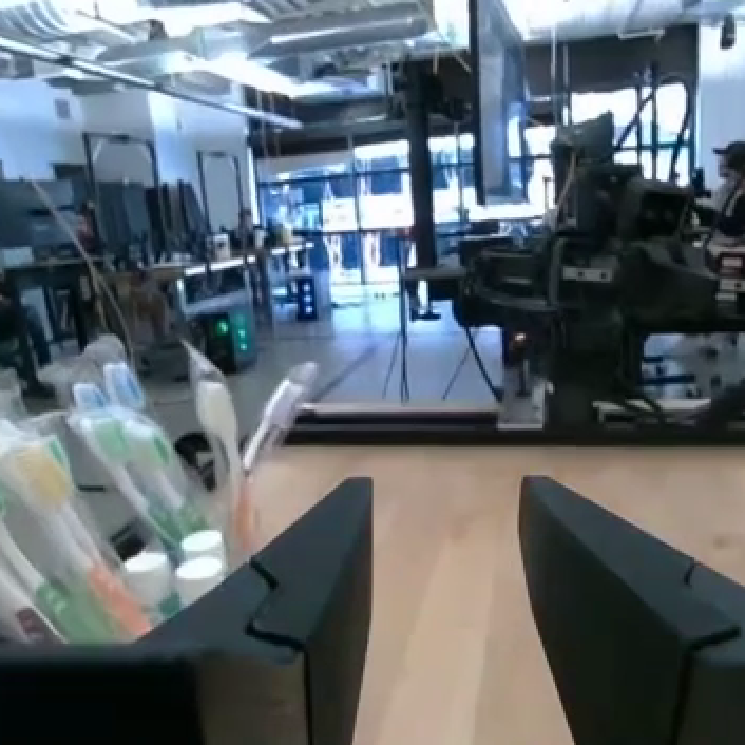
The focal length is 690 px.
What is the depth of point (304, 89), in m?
5.177
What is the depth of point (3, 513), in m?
0.275
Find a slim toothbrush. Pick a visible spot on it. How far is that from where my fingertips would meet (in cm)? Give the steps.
Where the fingertips would meet: at (442, 500), depth ≈ 11.0 cm
Slim toothbrush: at (32, 461), depth ≈ 28.7 cm
Forward = object depth - fingertip depth = 28.7 - 11.0 = 17.7 cm
Right of the fingertips ≈ -15.6 cm
Down from the fingertips ≈ 1.5 cm
Distance = √(forward² + right² + down²) = √(17.7² + (-15.6)² + 1.5²) = 23.6 cm
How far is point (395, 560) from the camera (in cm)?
52.9
